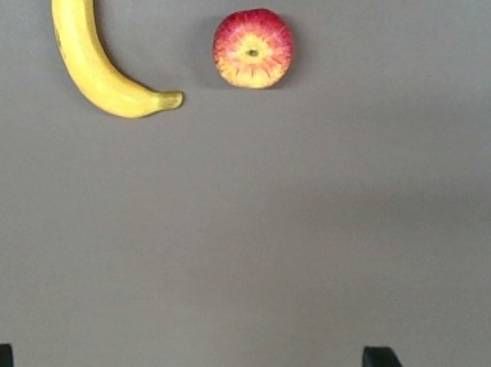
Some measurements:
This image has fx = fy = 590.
Operator: The apple seen at <252, 40> less wide than 3 cm? (Y/N)
Robot: N.
